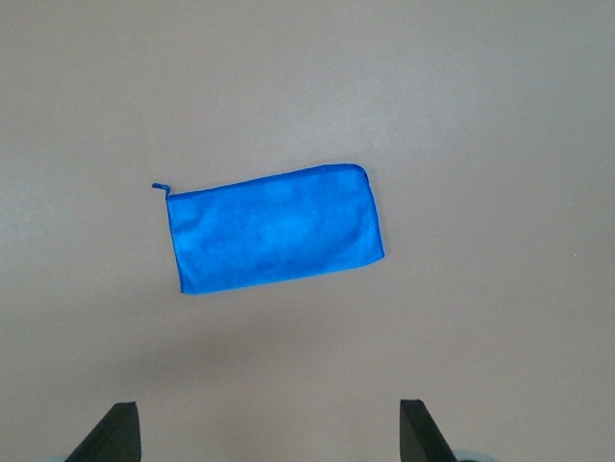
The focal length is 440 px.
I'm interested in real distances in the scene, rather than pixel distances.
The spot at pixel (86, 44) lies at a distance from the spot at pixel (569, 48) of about 670 mm.
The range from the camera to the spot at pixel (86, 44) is 613 mm.
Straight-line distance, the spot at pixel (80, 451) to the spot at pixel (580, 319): 716 mm.
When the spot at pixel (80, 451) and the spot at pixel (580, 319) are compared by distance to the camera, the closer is the spot at pixel (80, 451).
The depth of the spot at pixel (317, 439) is 664 mm.
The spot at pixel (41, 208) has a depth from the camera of 630 mm.
